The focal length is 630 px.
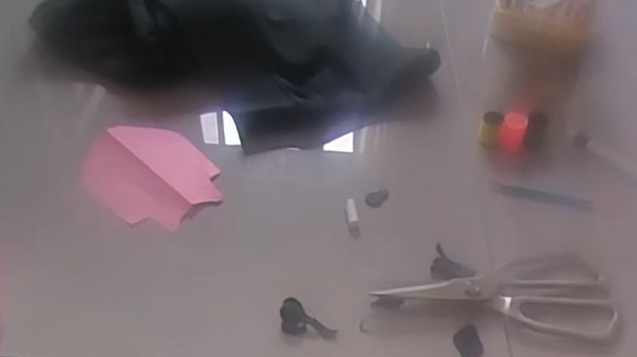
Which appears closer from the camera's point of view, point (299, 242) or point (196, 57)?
point (299, 242)

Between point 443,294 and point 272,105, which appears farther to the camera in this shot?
point 272,105

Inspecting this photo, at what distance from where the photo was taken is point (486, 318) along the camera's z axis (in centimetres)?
48.8

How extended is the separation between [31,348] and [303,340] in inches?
7.83

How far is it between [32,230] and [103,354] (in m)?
0.153

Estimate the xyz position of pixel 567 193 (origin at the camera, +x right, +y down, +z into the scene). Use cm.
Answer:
(24.3, 1.5, 61.3)

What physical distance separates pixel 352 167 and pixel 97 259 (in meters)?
0.245

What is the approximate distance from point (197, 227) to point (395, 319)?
189 millimetres

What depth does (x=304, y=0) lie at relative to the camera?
74.9 cm

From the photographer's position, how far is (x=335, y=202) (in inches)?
22.65

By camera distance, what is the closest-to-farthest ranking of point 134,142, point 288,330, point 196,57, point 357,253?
point 288,330
point 357,253
point 134,142
point 196,57

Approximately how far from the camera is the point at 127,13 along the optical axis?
704 mm

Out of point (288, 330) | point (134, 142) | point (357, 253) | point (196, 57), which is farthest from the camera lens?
point (196, 57)

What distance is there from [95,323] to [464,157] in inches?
14.81

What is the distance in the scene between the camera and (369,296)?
49.5 centimetres

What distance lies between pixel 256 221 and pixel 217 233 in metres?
0.035

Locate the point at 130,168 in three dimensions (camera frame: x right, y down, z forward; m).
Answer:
(-0.175, -0.010, 0.586)

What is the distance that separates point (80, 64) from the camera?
70.2 cm

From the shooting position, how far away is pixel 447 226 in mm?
565

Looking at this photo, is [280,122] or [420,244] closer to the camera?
[420,244]

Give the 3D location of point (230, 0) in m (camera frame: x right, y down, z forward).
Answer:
(-0.099, -0.200, 0.705)

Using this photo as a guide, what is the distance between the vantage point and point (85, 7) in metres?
0.724

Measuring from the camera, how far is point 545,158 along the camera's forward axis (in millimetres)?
636
